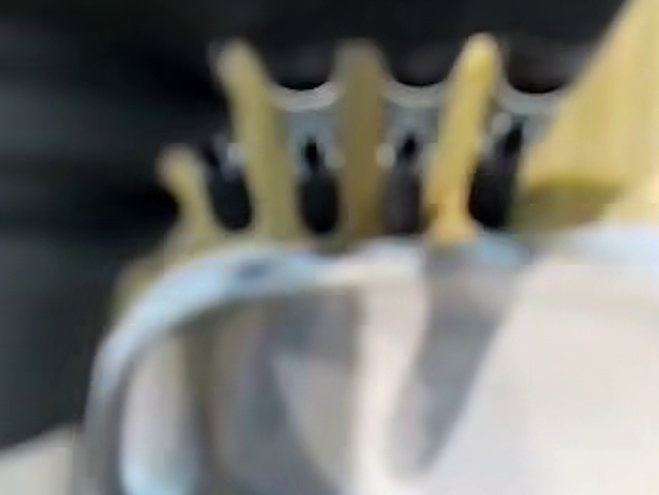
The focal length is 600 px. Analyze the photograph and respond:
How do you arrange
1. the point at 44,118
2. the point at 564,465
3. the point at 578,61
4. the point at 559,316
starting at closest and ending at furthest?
1. the point at 44,118
2. the point at 578,61
3. the point at 559,316
4. the point at 564,465

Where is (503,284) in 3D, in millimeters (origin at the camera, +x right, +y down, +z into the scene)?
(39, 8, 130)

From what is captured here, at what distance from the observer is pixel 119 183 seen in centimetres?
7.4

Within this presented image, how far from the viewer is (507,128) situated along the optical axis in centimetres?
12.5

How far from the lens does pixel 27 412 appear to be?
0.085m

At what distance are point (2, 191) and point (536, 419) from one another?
0.424 ft

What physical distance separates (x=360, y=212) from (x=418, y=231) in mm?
17

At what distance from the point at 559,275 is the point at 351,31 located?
0.072 metres

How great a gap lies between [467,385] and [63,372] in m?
0.096

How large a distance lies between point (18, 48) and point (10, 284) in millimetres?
27

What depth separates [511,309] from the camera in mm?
132

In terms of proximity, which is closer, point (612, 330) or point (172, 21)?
point (172, 21)

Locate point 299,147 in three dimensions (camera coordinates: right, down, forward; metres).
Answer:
(-0.007, -0.023, 0.148)

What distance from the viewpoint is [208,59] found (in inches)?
2.90

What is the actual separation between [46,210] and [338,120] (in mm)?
86

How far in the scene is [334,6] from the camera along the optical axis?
79 millimetres

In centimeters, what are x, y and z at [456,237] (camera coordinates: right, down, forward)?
(3.4, -0.3, 16.0)

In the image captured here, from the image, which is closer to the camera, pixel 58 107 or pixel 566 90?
pixel 58 107

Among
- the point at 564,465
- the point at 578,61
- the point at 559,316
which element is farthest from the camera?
the point at 564,465

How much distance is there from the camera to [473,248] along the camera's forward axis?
0.129m

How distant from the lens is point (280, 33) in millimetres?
82

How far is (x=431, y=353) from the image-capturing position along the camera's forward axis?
0.148m
